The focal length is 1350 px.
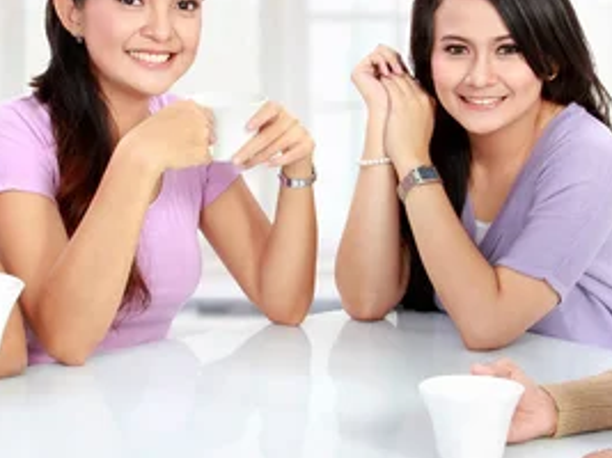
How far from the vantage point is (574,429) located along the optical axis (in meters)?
1.35

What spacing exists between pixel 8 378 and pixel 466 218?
76 centimetres

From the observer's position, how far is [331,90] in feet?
15.0

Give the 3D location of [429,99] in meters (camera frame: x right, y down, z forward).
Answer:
(0.18, -0.19, 1.99)

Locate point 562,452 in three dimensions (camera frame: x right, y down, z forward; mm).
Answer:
(246, 214, 1301)

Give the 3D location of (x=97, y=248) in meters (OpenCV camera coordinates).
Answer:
(-0.26, 0.02, 1.67)

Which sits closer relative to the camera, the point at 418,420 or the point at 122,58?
the point at 418,420

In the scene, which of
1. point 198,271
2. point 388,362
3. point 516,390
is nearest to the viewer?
point 516,390

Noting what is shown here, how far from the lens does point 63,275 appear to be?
168cm

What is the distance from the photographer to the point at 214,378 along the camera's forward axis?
1573 mm

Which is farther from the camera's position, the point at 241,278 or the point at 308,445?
the point at 241,278

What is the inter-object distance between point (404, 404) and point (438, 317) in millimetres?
572

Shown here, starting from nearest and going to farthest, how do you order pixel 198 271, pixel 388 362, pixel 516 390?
pixel 516 390
pixel 388 362
pixel 198 271

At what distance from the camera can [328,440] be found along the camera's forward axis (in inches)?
51.4

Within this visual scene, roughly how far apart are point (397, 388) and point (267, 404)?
16 cm

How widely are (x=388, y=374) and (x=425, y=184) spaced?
37cm

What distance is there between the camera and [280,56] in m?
4.52

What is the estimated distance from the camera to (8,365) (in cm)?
156

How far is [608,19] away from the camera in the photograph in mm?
4573

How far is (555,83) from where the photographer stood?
6.45 ft

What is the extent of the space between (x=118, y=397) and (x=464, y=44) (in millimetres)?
743

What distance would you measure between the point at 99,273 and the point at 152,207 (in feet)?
0.87

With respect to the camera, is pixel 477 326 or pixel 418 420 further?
pixel 477 326
